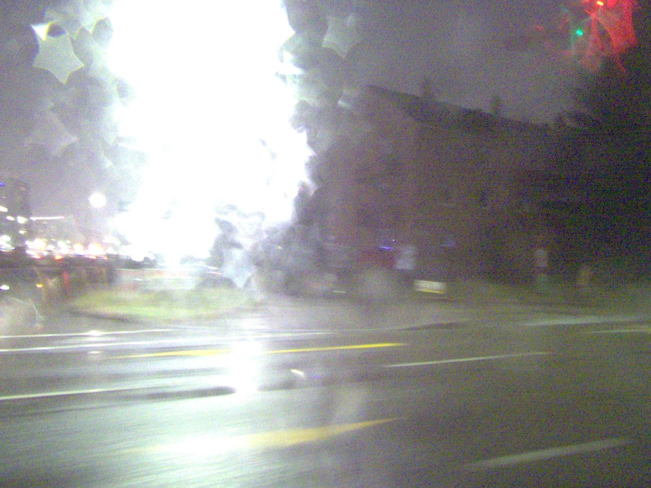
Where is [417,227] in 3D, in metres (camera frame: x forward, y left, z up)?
(29.68, -5.46, 0.93)

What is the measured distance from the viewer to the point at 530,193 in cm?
3627

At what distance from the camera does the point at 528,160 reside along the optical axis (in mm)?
36368

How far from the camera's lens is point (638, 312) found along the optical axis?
15.0m

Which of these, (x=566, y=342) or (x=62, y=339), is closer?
(x=62, y=339)

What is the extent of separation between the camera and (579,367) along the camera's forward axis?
23.7 ft

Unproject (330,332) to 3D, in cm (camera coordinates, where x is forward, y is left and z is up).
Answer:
(976, -8, -174)

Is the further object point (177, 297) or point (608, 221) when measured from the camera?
point (608, 221)

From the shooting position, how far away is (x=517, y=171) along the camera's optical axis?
34558 mm

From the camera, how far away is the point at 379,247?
105 ft

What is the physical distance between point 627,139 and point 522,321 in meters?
23.5

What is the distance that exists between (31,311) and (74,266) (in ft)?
68.3

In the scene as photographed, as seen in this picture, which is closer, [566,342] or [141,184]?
[566,342]

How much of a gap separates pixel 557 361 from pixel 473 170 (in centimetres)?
2656

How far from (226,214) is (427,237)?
19.5m

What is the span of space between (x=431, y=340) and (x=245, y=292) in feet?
23.1

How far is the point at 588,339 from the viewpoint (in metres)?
9.50

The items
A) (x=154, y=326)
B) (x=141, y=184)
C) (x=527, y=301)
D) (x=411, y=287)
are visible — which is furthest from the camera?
(x=411, y=287)

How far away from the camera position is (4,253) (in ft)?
191

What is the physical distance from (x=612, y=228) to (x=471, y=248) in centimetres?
770

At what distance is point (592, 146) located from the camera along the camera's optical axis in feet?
96.6

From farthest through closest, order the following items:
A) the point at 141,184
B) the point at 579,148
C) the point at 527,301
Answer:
the point at 579,148, the point at 527,301, the point at 141,184

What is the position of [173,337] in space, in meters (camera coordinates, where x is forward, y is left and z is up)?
(8.91, 2.93, -1.72)
